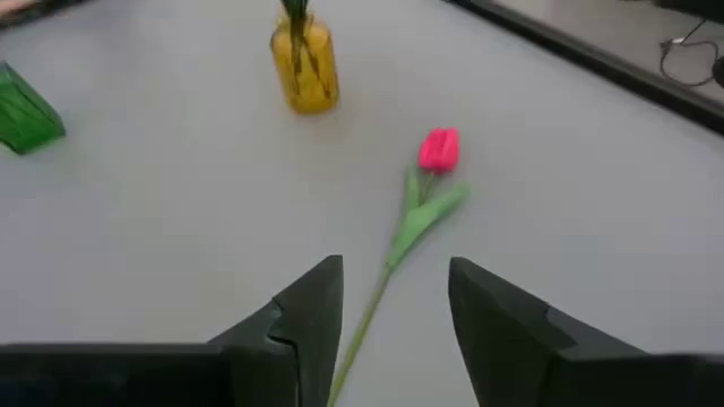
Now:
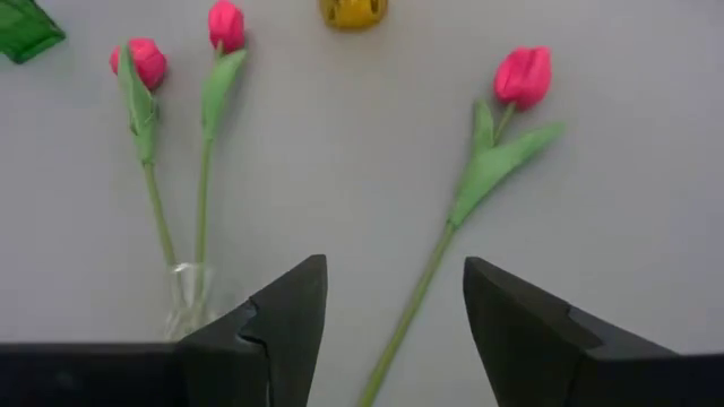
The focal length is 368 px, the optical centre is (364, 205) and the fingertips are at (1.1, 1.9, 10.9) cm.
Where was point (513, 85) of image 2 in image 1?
[431, 158]
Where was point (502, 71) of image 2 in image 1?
[424, 147]
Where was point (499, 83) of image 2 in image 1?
[422, 156]
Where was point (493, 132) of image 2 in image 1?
[419, 194]
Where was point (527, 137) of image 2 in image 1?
[444, 198]
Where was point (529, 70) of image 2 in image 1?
[442, 148]
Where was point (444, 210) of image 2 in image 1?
[382, 256]
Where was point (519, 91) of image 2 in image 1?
[437, 163]
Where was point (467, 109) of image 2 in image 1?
[399, 174]
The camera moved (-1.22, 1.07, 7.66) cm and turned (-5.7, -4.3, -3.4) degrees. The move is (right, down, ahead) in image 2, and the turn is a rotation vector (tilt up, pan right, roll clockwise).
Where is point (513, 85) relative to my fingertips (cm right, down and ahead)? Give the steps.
Match in image 1: (431, 158)
Lens distortion: small
Corrected for the turn = (431, 158) rotated by (5.7, 4.3, 3.4) degrees = (465, 124)
Parallax in x = 465 - 513 = -48 px
Pixels from centre = 465 - 364 = 101 px
Depth = (focal length * move right - pixels from centre * move ahead) / parallax = (368 * (-1.22) - 101 * 7.66) / (-48) = (-448.96 - 773.66) / (-48) = -1222.62 / (-48) = 25.5 cm
Right of the camera ~ 10.4 cm
Down from the camera ~ -8.4 cm
From the fingertips = (right, down, depth) - fingertips = (10.4, -8.4, 25.5) - (1.1, 1.9, 10.9) = (9.3, -10.3, 14.6) cm
Between the fingers? no
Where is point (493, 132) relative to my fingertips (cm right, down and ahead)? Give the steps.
Match in image 1: (419, 194)
Lens distortion: small
Corrected for the turn = (419, 194) rotated by (5.7, 4.3, 3.4) degrees = (450, 161)
Parallax in x = 450 - 493 = -43 px
Pixels from centre = 450 - 364 = 86 px
Depth = (focal length * move right - pixels from centre * move ahead) / parallax = (368 * (-1.22) - 86 * 7.66) / (-43) = (-448.96 - 658.76) / (-43) = -1107.72 / (-43) = 25.8 cm
Right of the camera = (x - centre x) * depth / focal length = (493 - 364) * 25.8 / 368 = 9.0 cm
Down from the camera = (y - centre y) * depth / focal length = (132 - 205) * 25.8 / 368 = -5.1 cm
From the fingertips = (right, down, depth) - fingertips = (9.0, -5.1, 25.8) - (1.1, 1.9, 10.9) = (7.9, -7.0, 14.9) cm
Between the fingers? no
